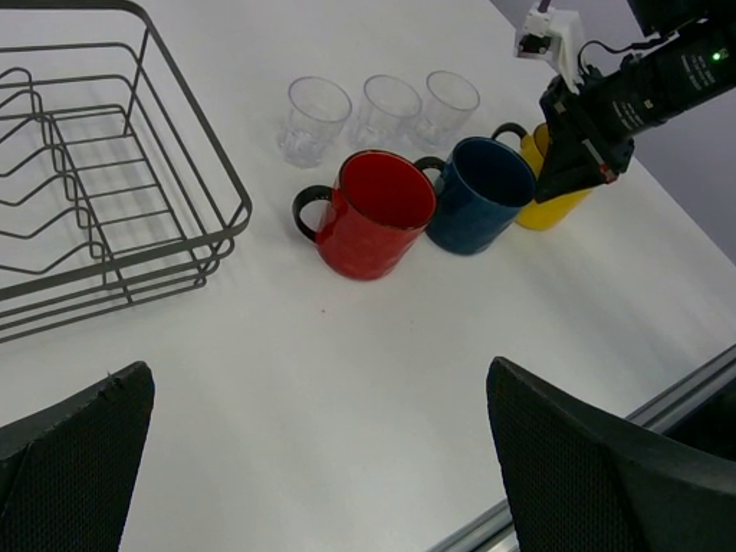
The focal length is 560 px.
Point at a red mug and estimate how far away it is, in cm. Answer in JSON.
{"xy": [350, 247], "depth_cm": 48.5}
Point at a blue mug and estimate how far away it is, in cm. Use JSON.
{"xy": [488, 183], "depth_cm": 57.4}
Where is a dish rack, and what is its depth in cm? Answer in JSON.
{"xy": [46, 183], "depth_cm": 47.0}
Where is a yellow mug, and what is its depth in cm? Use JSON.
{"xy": [541, 216], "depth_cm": 60.9}
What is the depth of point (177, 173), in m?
0.525
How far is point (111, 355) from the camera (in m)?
0.416
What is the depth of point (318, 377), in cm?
45.7
